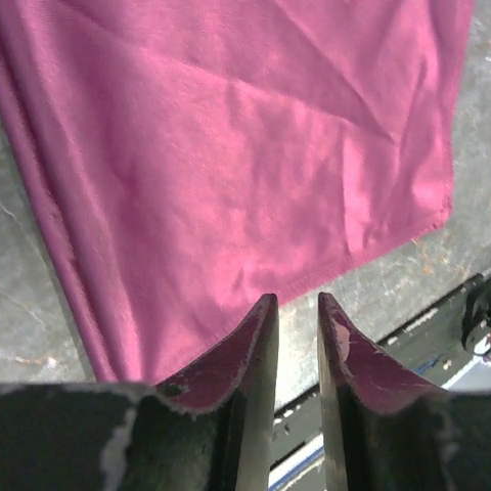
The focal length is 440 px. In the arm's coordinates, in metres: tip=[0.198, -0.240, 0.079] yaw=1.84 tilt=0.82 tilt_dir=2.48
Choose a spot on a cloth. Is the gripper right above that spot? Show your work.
Cloth: pixel (226, 125)
Going straight down, the gripper lands at: (199, 243)
Error right in the image ≈ 0.018 m
Error up in the image ≈ 0.049 m
Image right, in the arm's axes = (cos(yaw), sin(yaw)) = (cos(1.84), sin(1.84)) = (-0.266, 0.964)
Image up, in the arm's axes = (-sin(yaw), cos(yaw)) = (-0.964, -0.266)
Move = error right × image right + error up × image up = 0.018 × (-0.266, 0.964) + 0.049 × (-0.964, -0.266) = (-0.052, 0.004) m
Goal = tip + move = (0.198, -0.240) + (-0.052, 0.004) = (0.146, -0.236) m
Length of the move = √((-0.052)² + 0.004²) = 0.052 m
Lined up (within 0.02 m)? 0.052 ≥ 0.02, so no
